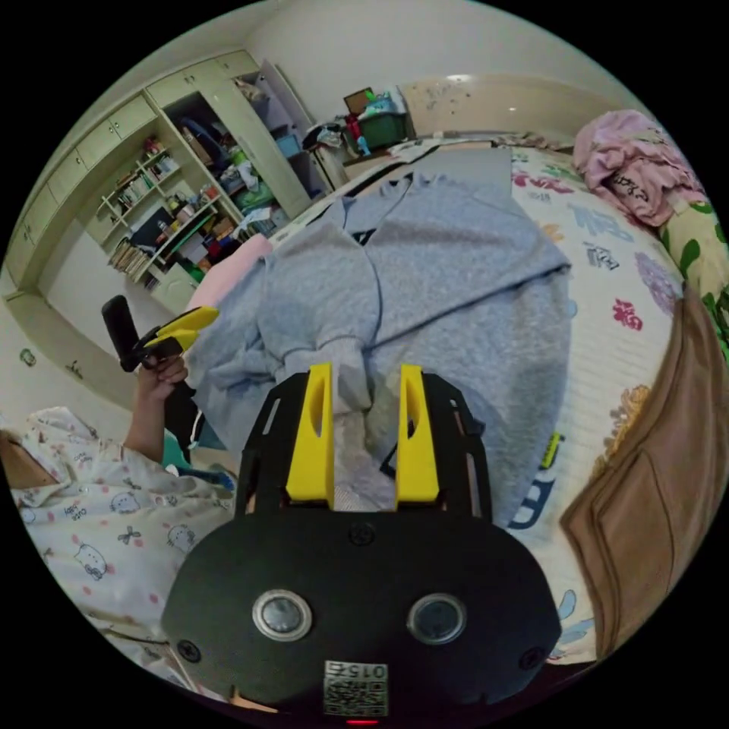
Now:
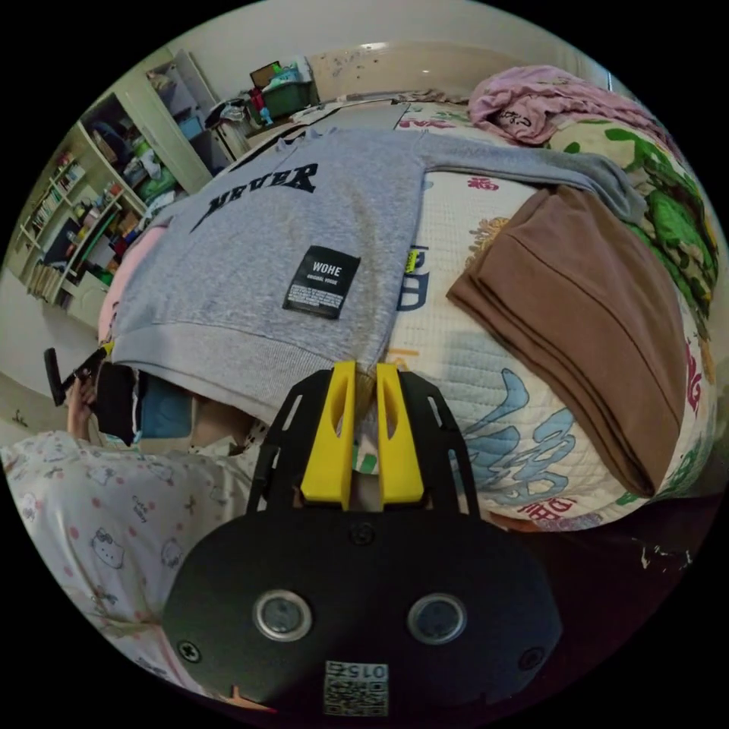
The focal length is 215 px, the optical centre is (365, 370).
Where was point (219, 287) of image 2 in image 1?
hidden
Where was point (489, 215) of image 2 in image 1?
[632, 379]
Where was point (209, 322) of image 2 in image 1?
hidden
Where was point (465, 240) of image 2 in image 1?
[602, 427]
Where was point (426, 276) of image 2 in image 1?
[549, 484]
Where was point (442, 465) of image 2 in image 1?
on the gripper
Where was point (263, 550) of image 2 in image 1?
on the gripper
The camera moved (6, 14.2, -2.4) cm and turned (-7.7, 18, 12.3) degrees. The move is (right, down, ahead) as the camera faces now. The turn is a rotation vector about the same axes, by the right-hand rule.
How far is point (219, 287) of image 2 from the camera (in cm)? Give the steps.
Match in image 1: hidden, so can't triangulate
Depth ~ 23.5 cm
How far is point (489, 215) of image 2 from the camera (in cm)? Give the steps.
Match in image 1: (632, 379)
Lens distortion: too large to triangulate
Depth ~ 21.7 cm
